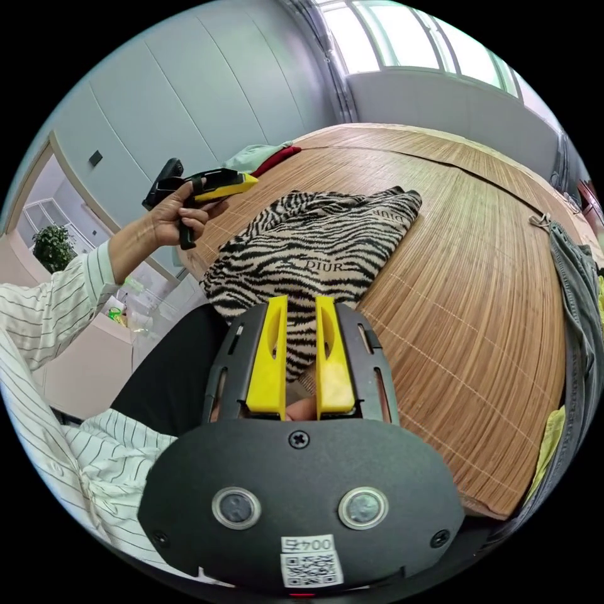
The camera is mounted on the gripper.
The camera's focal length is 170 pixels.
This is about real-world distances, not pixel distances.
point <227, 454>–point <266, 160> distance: 0.872 metres.
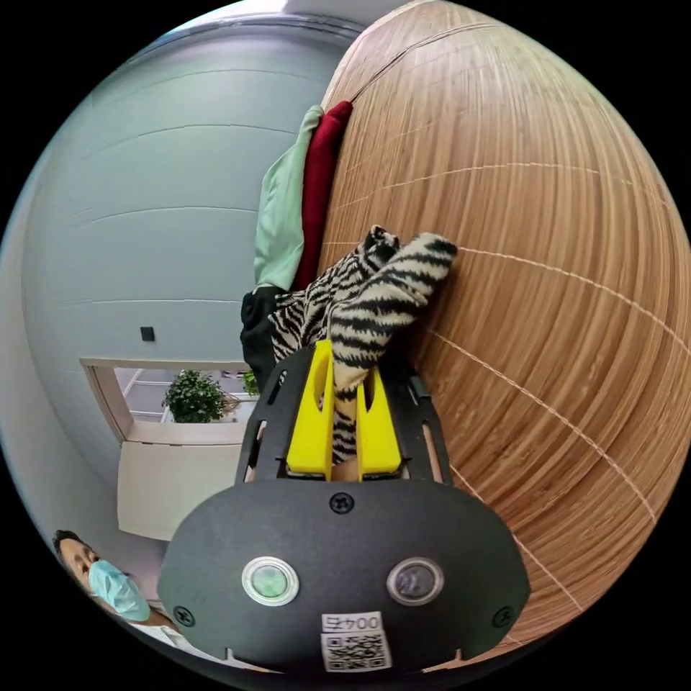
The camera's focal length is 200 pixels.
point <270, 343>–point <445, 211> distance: 0.323 metres.
